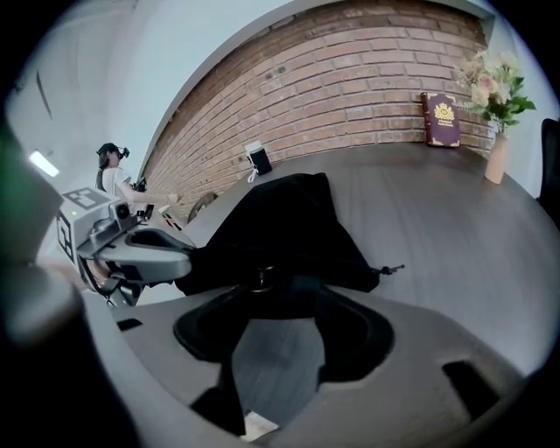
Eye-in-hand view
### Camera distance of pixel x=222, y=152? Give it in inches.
I'd say 34.1 in.

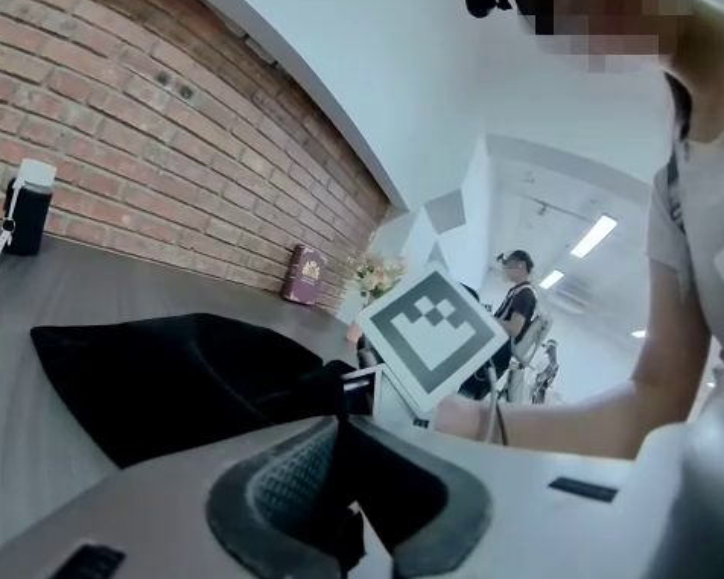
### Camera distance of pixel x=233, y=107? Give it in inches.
I'd say 19.3 in.

